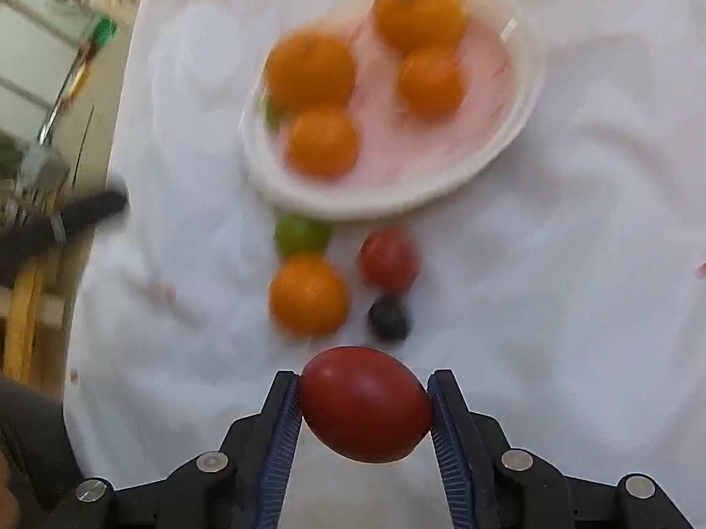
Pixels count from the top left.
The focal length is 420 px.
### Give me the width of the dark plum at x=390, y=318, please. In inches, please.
0.8

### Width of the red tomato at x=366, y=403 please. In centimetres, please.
3.8

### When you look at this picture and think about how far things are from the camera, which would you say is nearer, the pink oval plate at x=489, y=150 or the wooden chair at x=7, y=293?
pink oval plate

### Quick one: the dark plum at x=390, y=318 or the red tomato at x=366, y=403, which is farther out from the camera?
dark plum

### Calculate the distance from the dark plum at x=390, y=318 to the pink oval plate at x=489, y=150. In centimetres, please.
9.8

